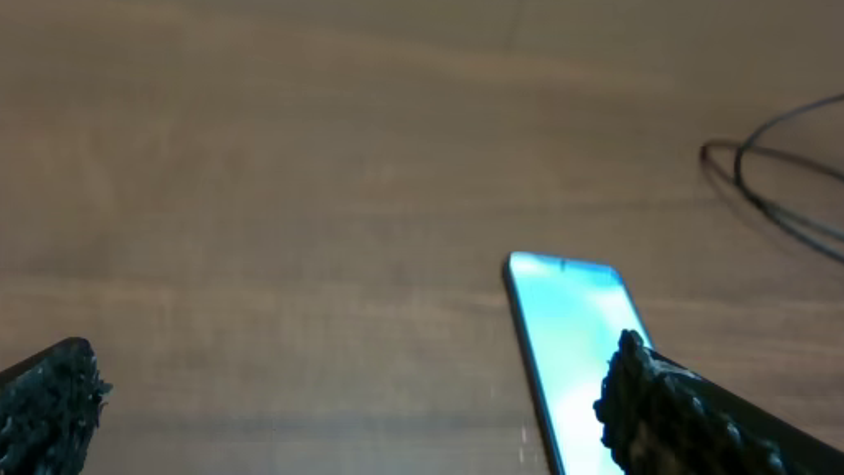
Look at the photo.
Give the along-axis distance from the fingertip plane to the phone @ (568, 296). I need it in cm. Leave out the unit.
18.0
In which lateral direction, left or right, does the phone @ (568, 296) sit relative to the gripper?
right
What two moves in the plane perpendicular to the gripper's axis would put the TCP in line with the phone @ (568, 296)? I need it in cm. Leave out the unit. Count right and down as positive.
[12.2, 12.6]
